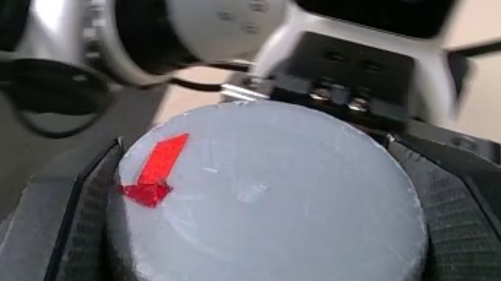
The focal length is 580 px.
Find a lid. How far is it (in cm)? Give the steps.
Location: (265, 242)
Opposite edges: (109, 238), (426, 238)
Size in pixels = 426 - 109 = 317 px
Physical size ≈ 4.4 cm
Distance from the camera = focal length · physical size / size in pixels = 580 · 4.4 / 317 = 8.1 cm
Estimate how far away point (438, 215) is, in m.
0.08
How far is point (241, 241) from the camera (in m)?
0.08
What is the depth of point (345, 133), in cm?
9.5
